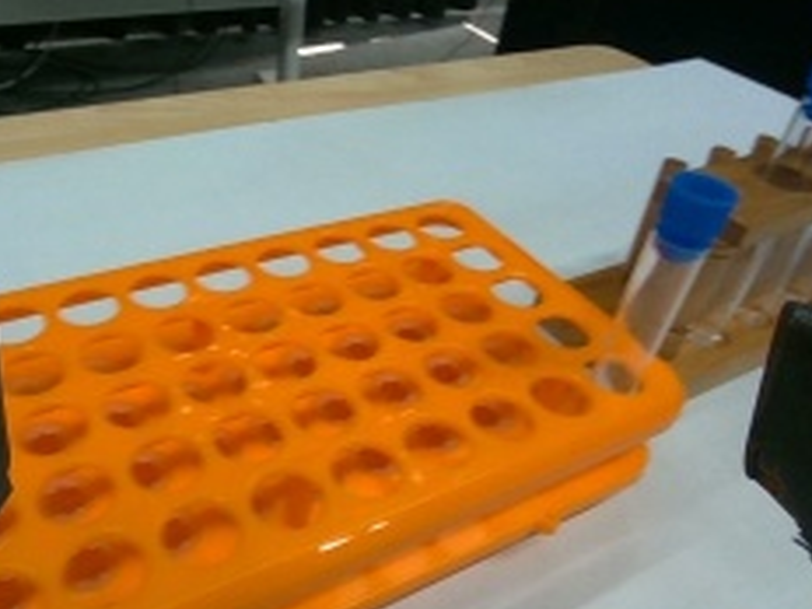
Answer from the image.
**Exceeds 30 mm in width: the test tube at (698, 204)? (yes/no)**
No.

**How far away does the test tube at (698, 204) sit from the point where this was shot? Measure in millimetres.**
Around 182 mm.

